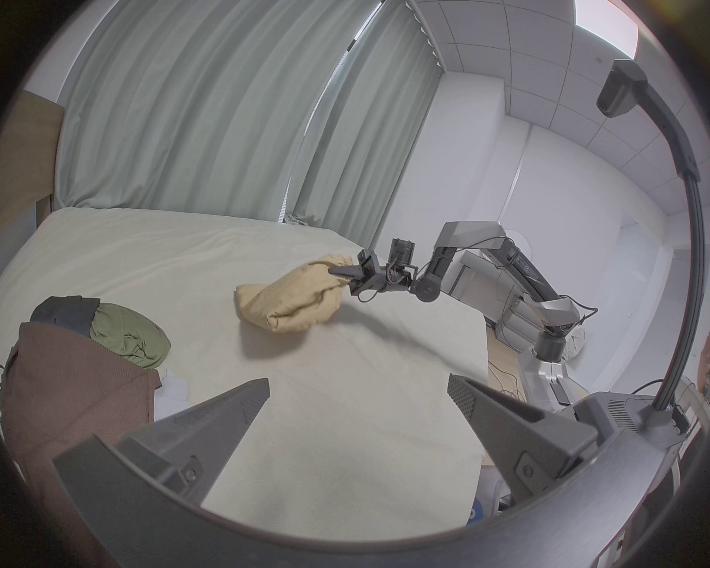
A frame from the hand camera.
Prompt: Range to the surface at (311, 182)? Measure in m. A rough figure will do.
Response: 1.35 m

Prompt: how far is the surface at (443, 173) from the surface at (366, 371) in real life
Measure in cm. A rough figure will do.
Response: 233 cm

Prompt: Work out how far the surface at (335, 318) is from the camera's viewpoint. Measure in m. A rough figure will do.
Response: 0.48 m

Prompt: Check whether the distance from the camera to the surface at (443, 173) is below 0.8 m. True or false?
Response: false

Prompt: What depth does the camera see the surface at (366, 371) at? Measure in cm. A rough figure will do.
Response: 35 cm

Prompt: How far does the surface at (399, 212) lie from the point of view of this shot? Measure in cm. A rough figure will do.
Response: 219 cm

